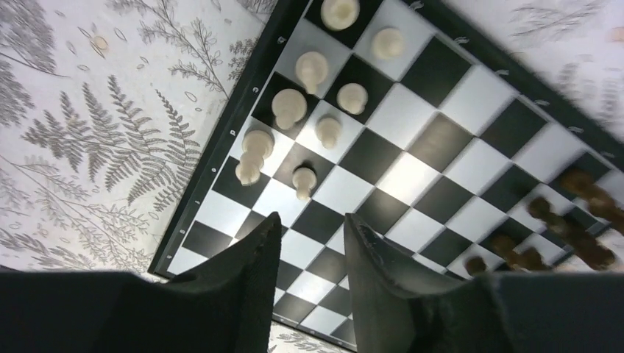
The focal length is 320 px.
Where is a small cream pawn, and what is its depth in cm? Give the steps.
Pixel: (304, 176)
Endpoints: (304, 168), (304, 200)
Span in the image = 200 − 168 = 32 px
Real span ≈ 2.1 cm
Distance = focal length × real span / span in the image = 320 × 2.1 / 32 = 21.0 cm
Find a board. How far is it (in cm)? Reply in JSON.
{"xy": [460, 143], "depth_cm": 20.1}
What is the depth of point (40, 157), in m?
0.231
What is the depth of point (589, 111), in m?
0.206
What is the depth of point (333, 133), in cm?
19.1
